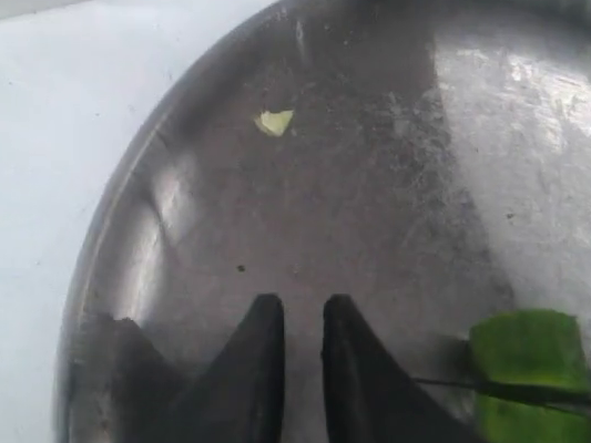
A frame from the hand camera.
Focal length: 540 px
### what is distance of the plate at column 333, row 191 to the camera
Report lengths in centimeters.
~16.6 centimeters.

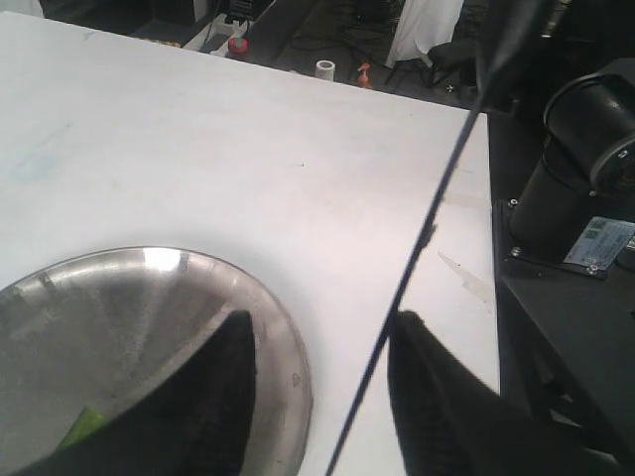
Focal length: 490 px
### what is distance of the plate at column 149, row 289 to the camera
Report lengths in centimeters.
~40.4 centimeters.

